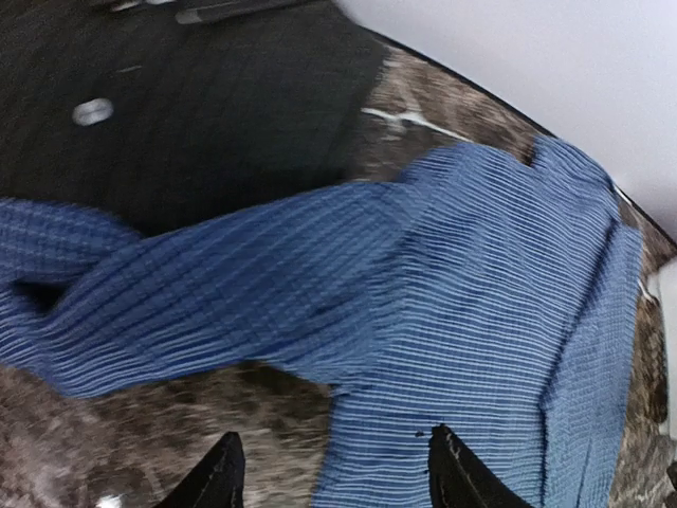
Question: How much is the distance from the spot at pixel x=104, y=378 to the spot at pixel x=158, y=413? (in centimeters) Format: JSON
Answer: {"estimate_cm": 8.1}

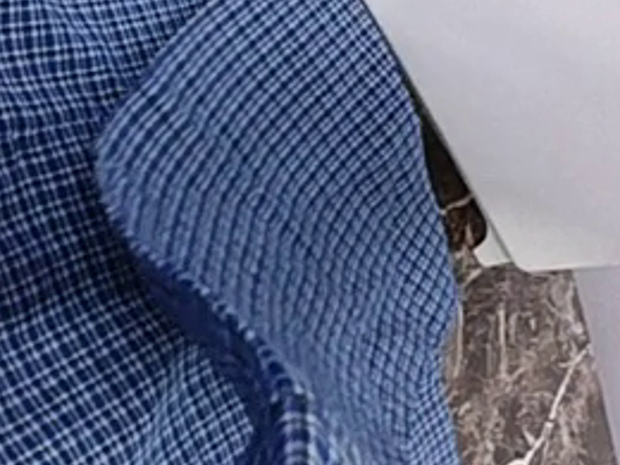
Question: How much is the distance from the spot at pixel x=463, y=370 to the spot at pixel x=506, y=416? (in centimeters) Format: JSON
Answer: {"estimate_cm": 5.6}

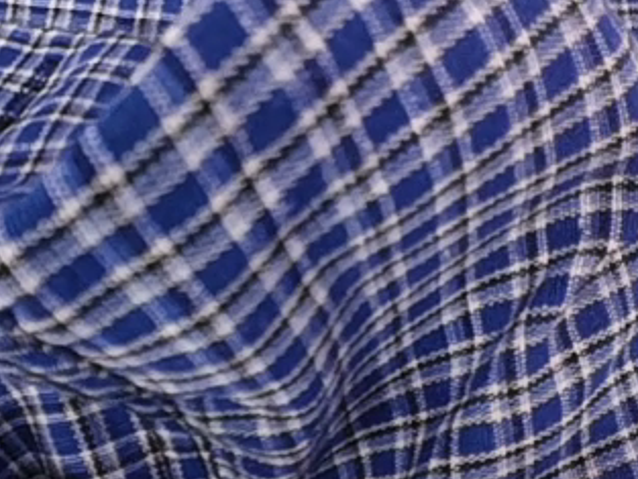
Question: How much is the distance from the spot at pixel x=302, y=302 to the spot at pixel x=608, y=304? (in centimeters) Format: JSON
Answer: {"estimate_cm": 5.2}

